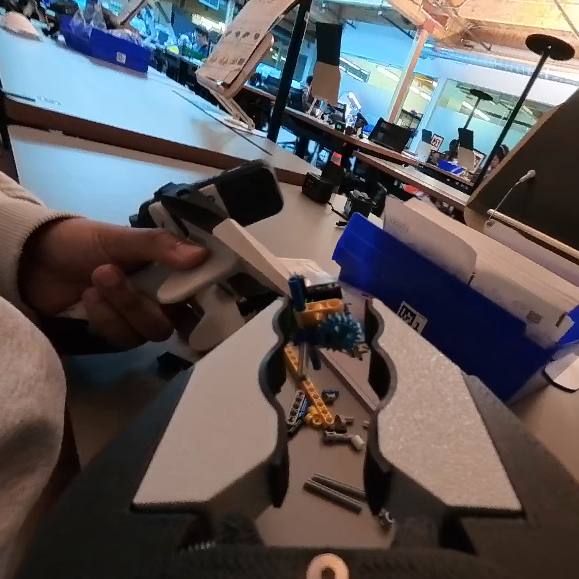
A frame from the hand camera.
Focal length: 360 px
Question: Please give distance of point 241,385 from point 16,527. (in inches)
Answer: About 5.4 in

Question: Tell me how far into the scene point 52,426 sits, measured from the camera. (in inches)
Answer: About 6.7 in

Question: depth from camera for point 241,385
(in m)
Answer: About 0.088 m

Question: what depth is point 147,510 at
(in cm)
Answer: About 6.1 cm

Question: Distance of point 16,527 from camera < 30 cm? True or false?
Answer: True

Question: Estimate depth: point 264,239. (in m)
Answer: About 0.581 m

